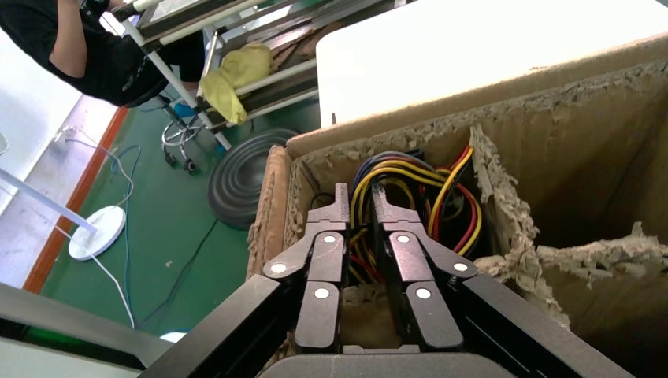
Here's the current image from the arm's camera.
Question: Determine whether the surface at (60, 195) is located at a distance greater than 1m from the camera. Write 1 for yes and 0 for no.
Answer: 1

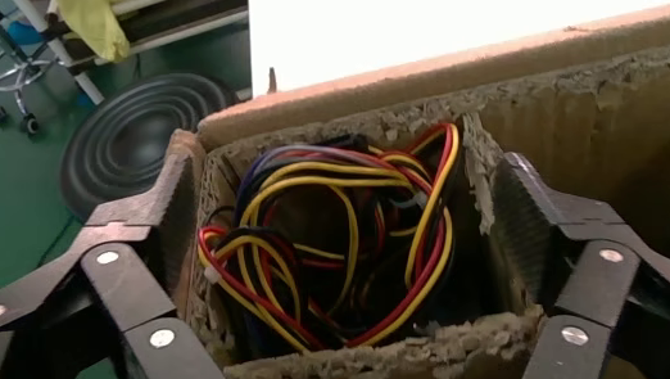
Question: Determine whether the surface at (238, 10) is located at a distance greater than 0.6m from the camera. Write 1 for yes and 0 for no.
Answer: 1

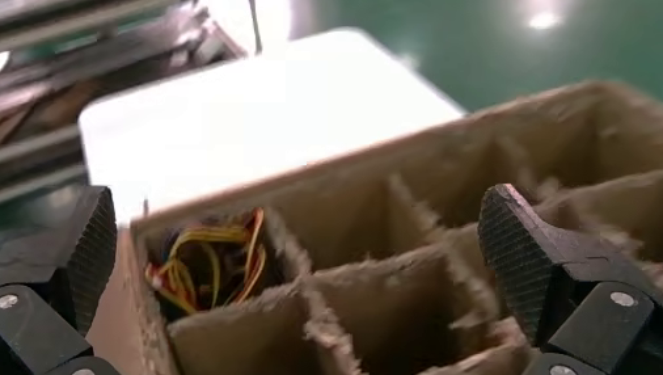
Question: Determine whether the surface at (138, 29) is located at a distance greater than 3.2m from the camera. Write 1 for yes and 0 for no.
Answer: 0

